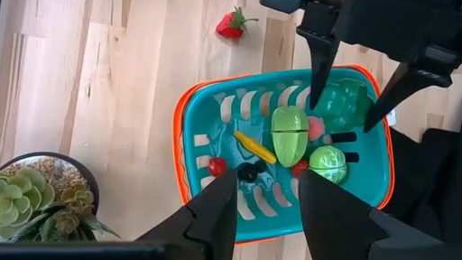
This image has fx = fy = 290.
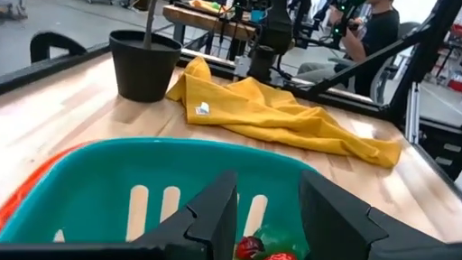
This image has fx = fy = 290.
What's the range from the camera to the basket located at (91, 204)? 22.8 centimeters
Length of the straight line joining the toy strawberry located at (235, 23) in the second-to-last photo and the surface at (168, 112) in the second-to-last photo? 14.0 centimeters
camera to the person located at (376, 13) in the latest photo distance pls 181.4 centimeters
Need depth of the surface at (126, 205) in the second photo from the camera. 24.7 centimeters
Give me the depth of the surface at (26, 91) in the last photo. 46.1 centimeters
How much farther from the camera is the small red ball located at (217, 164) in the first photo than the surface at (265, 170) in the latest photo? 10.7 centimeters
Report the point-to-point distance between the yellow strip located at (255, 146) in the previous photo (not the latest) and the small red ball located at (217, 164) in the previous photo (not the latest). 5.5 centimeters
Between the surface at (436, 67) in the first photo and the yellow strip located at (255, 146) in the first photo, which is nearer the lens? The surface at (436, 67) in the first photo
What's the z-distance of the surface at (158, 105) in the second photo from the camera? 52.5 centimeters
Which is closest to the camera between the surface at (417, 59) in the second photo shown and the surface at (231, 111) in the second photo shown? The surface at (231, 111) in the second photo shown
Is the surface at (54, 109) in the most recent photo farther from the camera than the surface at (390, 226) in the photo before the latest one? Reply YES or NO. YES
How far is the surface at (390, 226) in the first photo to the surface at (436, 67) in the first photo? 17.6 centimeters
